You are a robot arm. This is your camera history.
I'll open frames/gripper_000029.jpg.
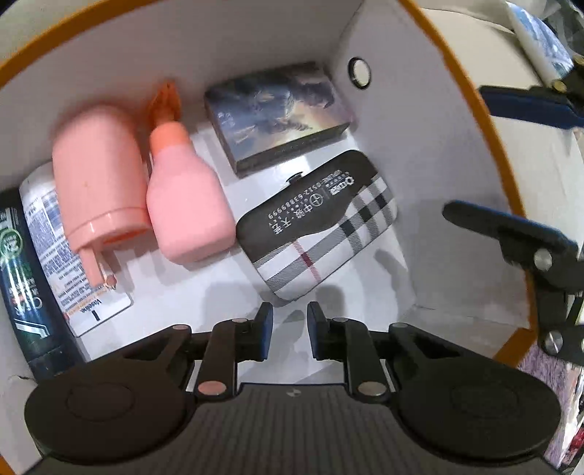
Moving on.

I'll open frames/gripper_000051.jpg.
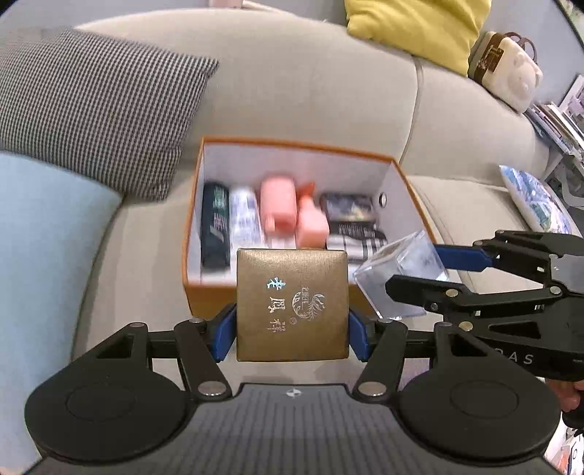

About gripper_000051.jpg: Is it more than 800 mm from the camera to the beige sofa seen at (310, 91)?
no

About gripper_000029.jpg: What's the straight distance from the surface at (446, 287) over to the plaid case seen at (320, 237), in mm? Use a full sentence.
The distance from the surface at (446, 287) to the plaid case seen at (320, 237) is 91 mm.

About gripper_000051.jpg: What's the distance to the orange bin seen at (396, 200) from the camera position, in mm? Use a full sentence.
The range from the camera to the orange bin seen at (396, 200) is 371 mm.

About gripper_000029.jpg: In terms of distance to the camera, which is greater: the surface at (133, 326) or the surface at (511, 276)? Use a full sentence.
For the surface at (133, 326) versus the surface at (511, 276), the deeper object is the surface at (133, 326).

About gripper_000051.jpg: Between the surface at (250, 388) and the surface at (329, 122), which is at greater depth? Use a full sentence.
Of the surface at (250, 388) and the surface at (329, 122), the one sitting further away is the surface at (329, 122).

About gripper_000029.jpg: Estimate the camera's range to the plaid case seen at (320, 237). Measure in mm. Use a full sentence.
The plaid case seen at (320, 237) sits 154 mm from the camera.

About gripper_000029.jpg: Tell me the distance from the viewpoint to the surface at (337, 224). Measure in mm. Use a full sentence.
From the lens, the surface at (337, 224) is about 156 mm away.

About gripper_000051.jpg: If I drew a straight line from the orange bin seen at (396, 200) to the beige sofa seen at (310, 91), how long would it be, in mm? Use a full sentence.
The straight-line distance between the orange bin seen at (396, 200) and the beige sofa seen at (310, 91) is 268 mm.

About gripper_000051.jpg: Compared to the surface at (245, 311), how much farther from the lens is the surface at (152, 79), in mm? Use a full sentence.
From the camera, the surface at (152, 79) is more distant than the surface at (245, 311) by 192 mm.

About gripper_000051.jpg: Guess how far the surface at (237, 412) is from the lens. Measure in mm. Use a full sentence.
Along the camera's viewing axis, the surface at (237, 412) is 52 mm out.

